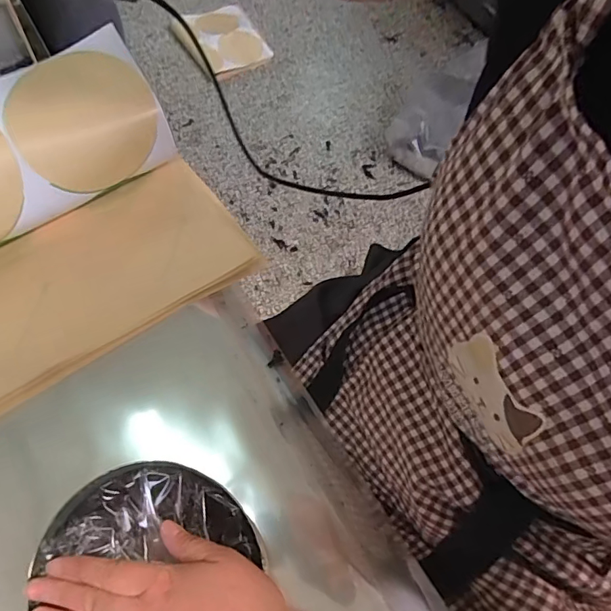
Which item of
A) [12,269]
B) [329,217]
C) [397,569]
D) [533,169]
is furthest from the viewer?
[329,217]

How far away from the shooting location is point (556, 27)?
0.234m

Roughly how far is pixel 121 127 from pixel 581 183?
469 mm

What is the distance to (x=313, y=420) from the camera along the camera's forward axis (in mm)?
454

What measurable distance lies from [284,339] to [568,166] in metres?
0.317

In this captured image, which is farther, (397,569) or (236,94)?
(236,94)

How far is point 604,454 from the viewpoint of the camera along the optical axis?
0.228m

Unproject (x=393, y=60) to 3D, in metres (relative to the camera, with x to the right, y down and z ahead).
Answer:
(0.253, -0.757, 1.694)

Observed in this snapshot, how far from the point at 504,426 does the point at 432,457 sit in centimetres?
11.0

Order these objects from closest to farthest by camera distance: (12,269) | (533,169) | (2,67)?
(533,169)
(12,269)
(2,67)

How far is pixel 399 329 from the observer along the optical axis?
41.7 cm

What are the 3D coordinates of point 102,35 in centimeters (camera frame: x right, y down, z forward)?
(-22.0, -28.4, 51.7)

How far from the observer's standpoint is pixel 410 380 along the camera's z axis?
0.399m

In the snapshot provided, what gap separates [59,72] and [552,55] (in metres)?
0.475

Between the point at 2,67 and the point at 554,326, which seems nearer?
the point at 554,326

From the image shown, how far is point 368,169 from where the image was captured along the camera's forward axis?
1.478 m

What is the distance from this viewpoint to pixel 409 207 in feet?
4.614

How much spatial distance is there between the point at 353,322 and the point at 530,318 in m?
0.221

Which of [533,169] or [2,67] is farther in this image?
[2,67]

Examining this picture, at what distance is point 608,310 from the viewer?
0.713ft

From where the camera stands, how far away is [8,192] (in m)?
0.501

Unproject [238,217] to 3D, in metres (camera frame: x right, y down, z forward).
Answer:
(-0.198, -0.235, 1.354)

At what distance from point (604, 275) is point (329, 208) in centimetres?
119.8
